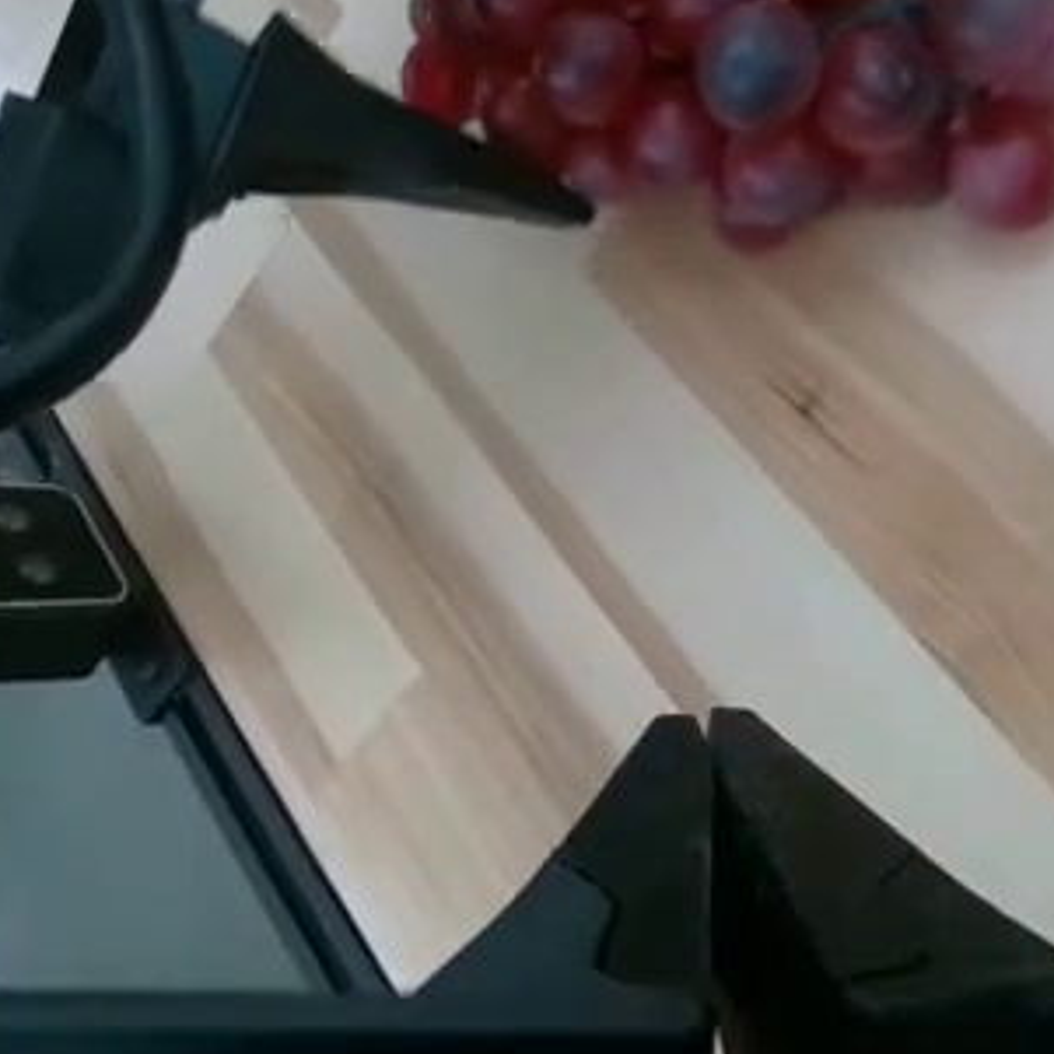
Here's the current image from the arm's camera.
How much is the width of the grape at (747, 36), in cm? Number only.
2.0
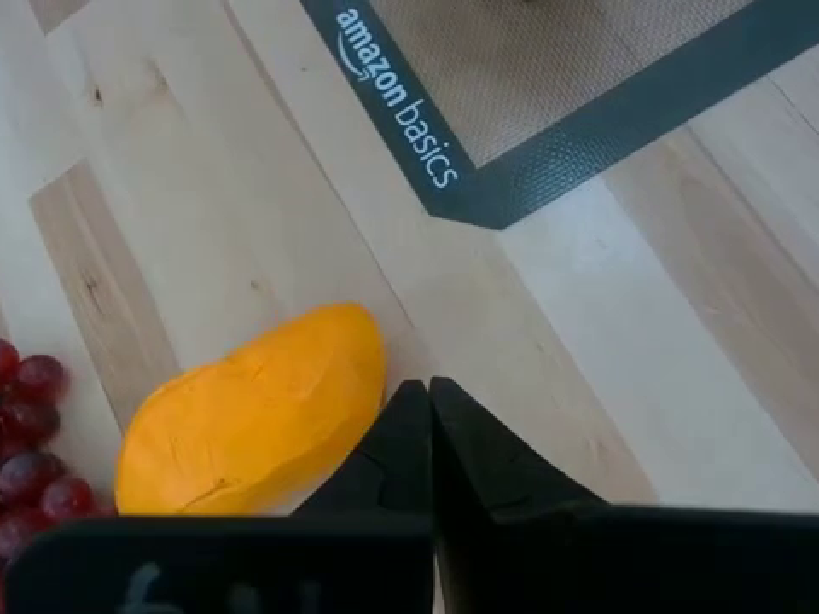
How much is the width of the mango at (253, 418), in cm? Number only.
5.2
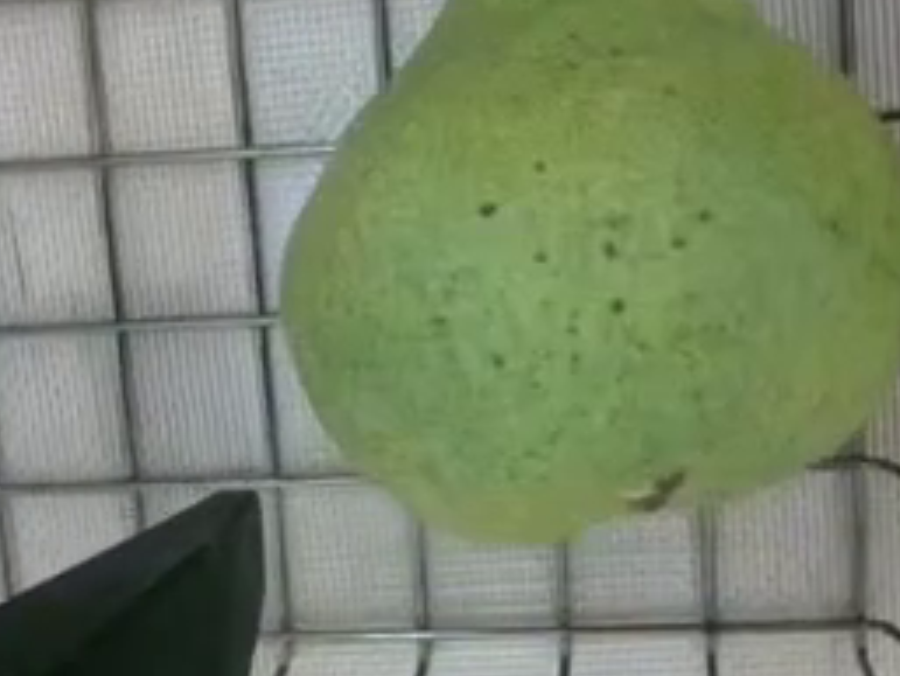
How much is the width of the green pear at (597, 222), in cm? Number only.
7.0
